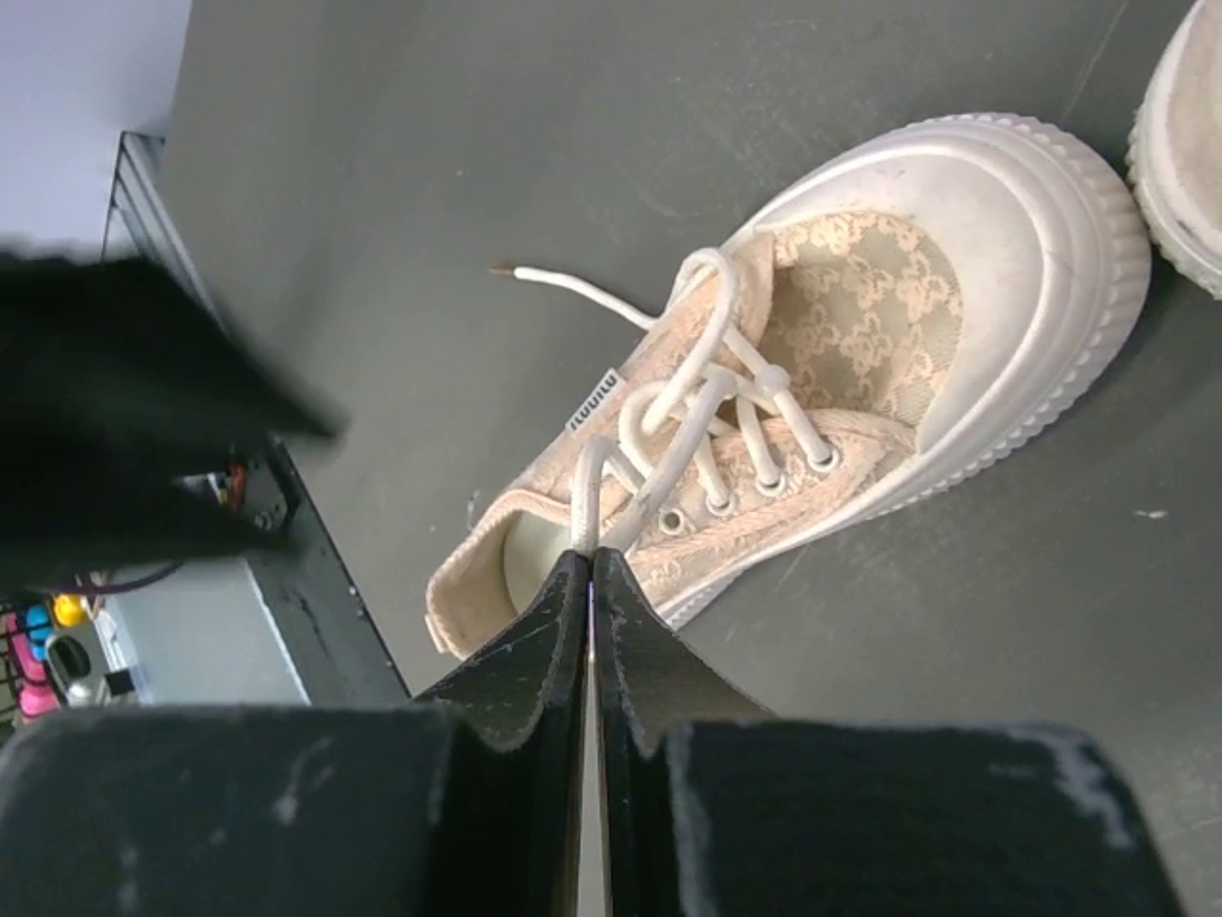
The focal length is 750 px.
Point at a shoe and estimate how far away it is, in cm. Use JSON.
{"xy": [905, 316], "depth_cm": 18.9}
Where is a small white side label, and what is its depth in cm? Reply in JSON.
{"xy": [613, 381], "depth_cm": 24.0}
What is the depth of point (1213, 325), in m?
0.18
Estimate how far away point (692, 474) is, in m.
0.22
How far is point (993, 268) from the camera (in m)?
0.17
